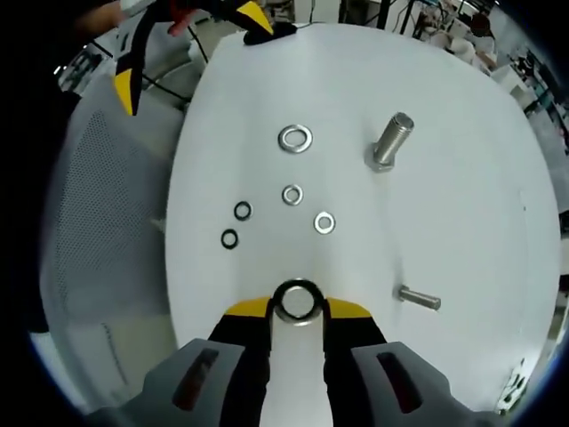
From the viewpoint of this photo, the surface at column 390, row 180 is 7 in away.
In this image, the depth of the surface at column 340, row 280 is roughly 6 in.
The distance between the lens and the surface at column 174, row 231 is 7 in.
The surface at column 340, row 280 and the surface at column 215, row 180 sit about 6 in from each other.
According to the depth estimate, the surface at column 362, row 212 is 6 in from the camera.
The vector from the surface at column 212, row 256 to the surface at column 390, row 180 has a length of 7 in.
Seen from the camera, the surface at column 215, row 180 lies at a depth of 7 in.
